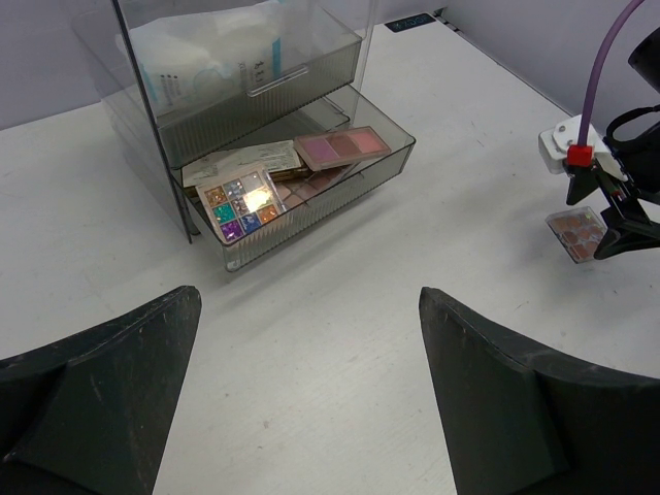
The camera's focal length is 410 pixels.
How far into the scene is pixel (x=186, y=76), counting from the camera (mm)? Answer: about 340 mm
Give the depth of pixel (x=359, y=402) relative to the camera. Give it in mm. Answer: about 380 mm
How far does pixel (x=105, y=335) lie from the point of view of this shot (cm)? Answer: about 9.6 cm
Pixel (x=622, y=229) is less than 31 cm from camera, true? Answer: nope
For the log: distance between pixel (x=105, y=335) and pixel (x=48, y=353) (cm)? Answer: about 1.3 cm
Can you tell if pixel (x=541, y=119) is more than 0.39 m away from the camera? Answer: yep
